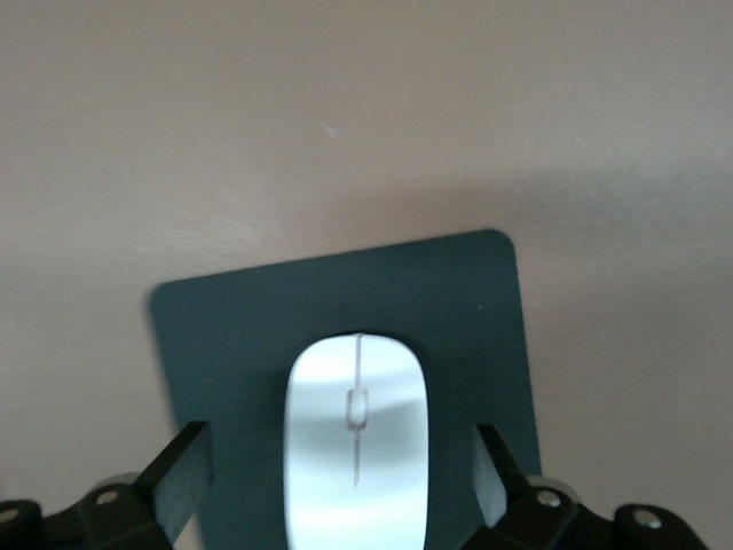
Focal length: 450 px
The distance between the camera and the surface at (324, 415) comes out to 17.2 cm.
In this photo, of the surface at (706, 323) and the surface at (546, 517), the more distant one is the surface at (706, 323).
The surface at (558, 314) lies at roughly 19.2 cm from the camera.
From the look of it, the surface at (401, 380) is 17.5 cm from the camera.
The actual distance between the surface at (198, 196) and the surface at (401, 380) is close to 11.5 cm.
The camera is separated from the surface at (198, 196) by 18.9 cm.
